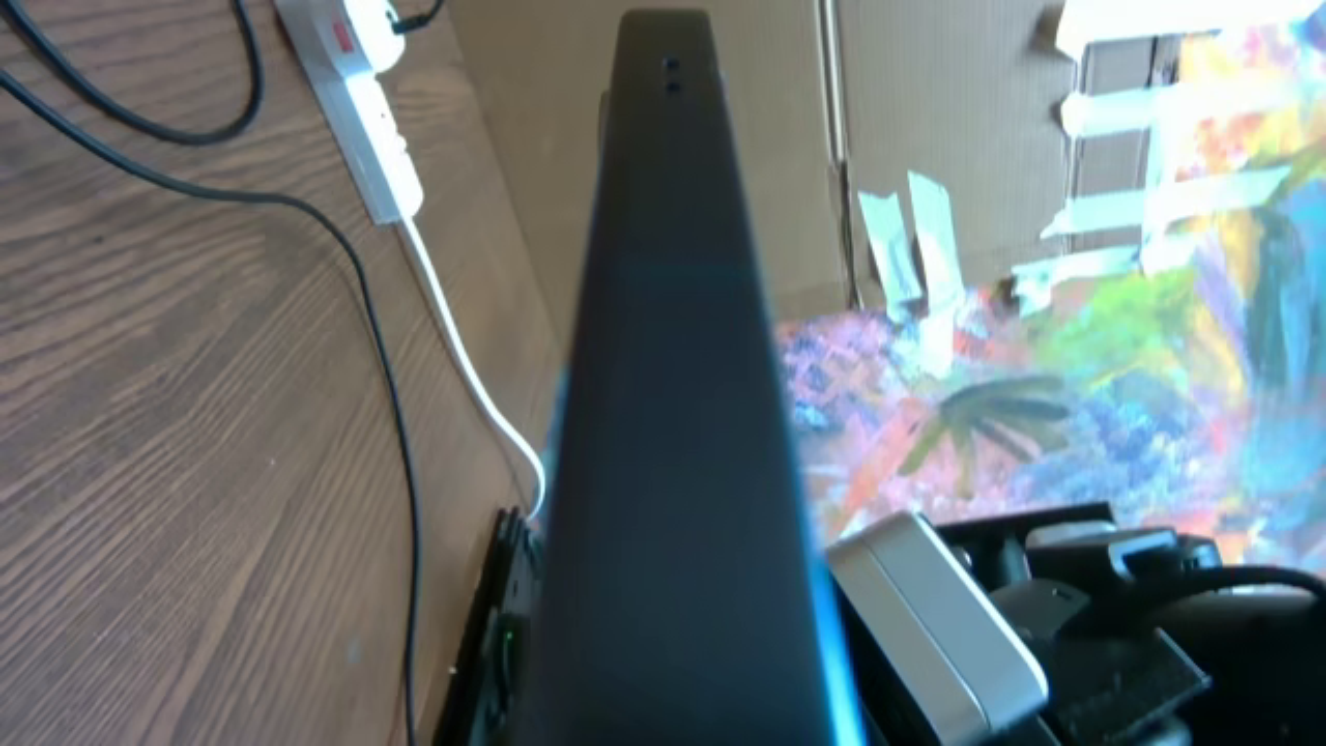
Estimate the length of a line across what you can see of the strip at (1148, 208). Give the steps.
Physical size ≈ 31.7 cm
Opposite edges: (1051, 224), (1272, 189)
Apparent size = √((1272 − 1051)² + (224 − 189)²) = 224 px
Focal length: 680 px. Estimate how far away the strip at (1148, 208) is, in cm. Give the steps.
Depth = focal length × physical size / apparent size = 680 × 31.7 / 224 = 96.2 cm
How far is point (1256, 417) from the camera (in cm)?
111.2
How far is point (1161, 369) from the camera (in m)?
1.075
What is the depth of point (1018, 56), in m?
0.856
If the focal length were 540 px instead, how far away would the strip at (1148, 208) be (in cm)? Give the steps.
Depth = focal length × physical size / apparent size = 540 × 31.7 / 224 = 76.4 cm
